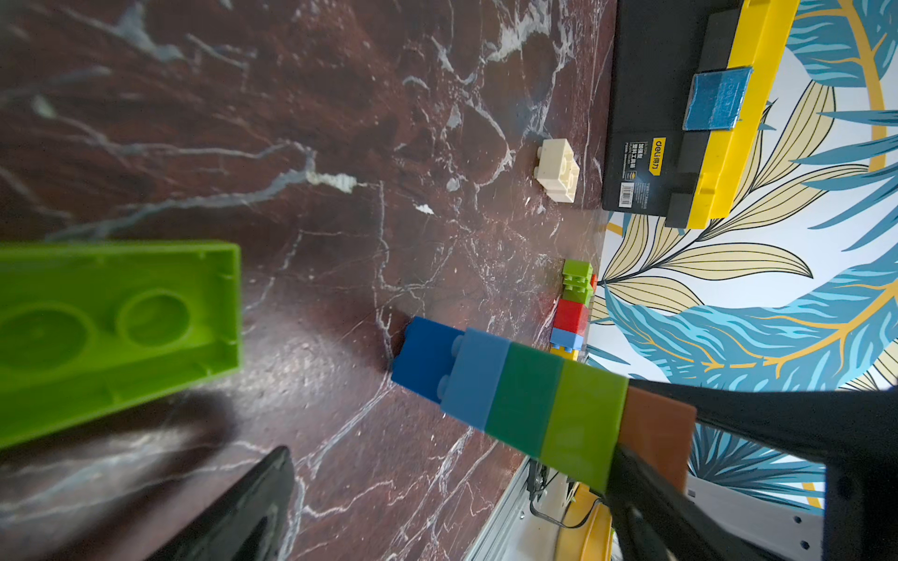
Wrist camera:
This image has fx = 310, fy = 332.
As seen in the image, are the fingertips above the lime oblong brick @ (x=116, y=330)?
No.
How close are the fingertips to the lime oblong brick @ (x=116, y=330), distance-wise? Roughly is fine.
85 mm.
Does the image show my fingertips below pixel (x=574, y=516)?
No.
